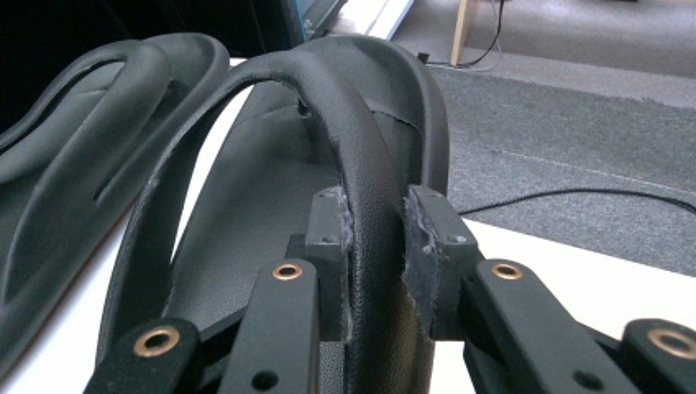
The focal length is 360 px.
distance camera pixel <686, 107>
Somewhere near 122.6 cm.

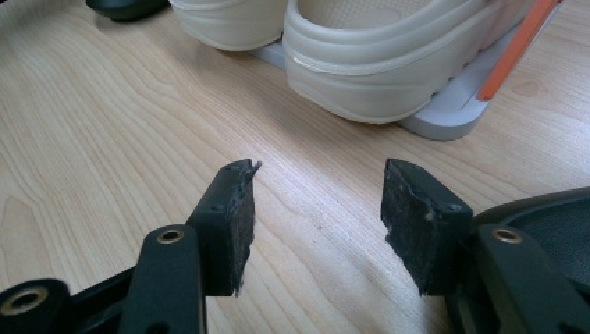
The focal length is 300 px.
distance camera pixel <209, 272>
Somewhere near 7.3 cm.

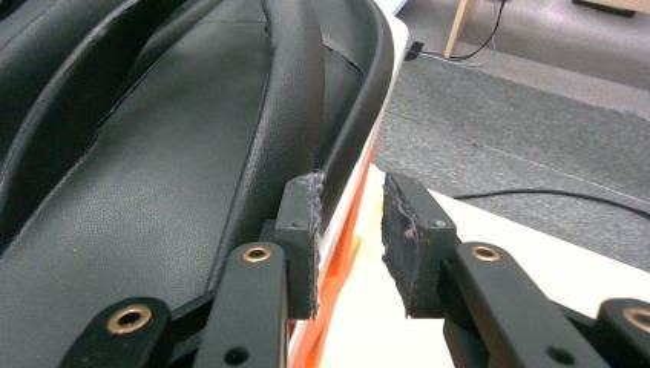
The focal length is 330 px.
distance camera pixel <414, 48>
Somewhere near 148.2 cm.

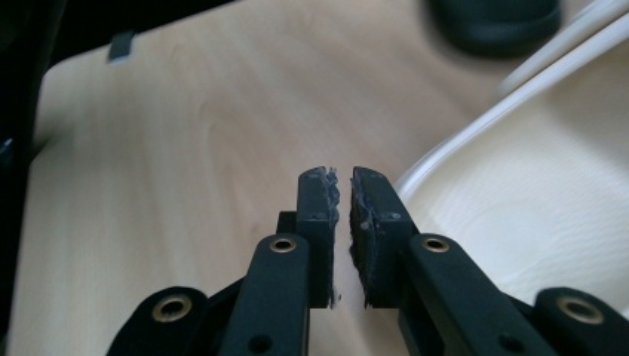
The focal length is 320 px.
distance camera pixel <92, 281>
Somewhere near 16.8 cm.

